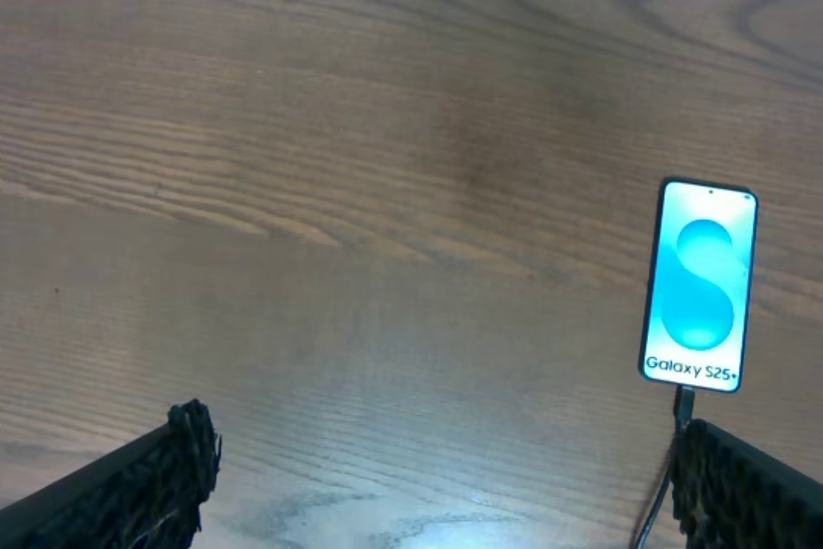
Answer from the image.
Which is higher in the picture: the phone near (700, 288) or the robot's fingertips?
the phone near (700, 288)
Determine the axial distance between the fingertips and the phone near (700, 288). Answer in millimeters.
264 millimeters
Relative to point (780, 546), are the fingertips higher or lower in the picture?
higher
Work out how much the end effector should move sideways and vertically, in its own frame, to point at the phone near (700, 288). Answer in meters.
right by 0.196 meters, down by 0.103 meters
